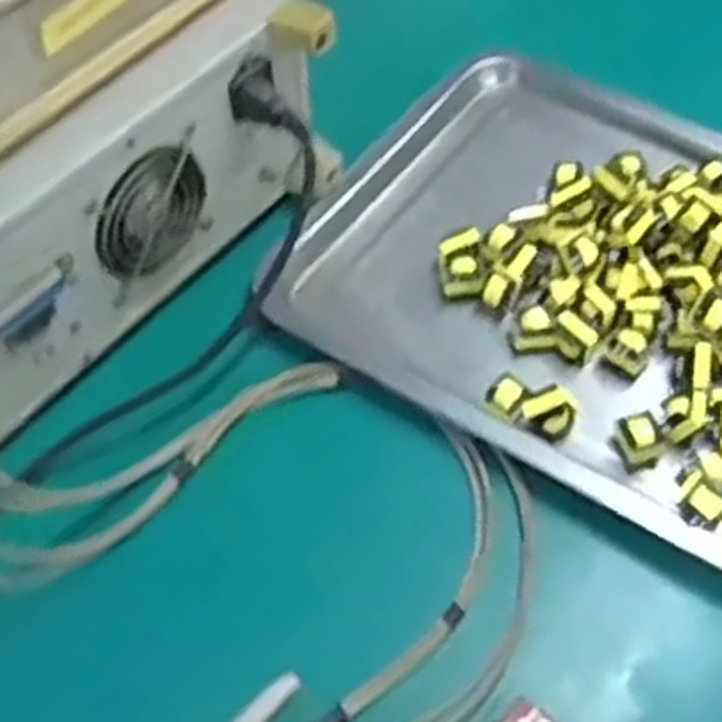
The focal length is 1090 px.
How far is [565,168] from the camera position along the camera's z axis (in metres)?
0.676

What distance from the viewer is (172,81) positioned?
57.2cm

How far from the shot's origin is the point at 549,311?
2.015ft

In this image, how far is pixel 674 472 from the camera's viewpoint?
564 millimetres

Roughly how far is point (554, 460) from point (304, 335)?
15.8cm

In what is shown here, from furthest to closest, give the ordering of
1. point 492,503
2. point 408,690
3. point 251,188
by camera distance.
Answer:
point 251,188 > point 492,503 > point 408,690

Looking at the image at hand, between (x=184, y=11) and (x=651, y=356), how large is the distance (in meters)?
0.317

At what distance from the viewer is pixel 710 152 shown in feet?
2.273

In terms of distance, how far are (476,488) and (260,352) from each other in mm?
143

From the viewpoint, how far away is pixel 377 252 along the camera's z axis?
65.4cm

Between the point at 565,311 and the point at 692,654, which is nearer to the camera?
the point at 692,654

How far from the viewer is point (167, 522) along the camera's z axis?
1.867 feet

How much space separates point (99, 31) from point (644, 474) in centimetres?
35.3

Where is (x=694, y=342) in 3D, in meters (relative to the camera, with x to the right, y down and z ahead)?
(0.184, -0.010, 0.595)

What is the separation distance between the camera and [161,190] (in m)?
0.579

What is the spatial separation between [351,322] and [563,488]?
154mm

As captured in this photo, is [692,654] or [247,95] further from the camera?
[247,95]

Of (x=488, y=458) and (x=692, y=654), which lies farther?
(x=488, y=458)

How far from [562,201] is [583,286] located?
0.061 m

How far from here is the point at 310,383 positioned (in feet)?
1.932

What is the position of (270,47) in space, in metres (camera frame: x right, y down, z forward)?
(-0.050, -0.173, 0.601)

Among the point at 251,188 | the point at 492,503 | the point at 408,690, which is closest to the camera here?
the point at 408,690

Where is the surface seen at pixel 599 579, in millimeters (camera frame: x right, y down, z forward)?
(117, 107, 532)
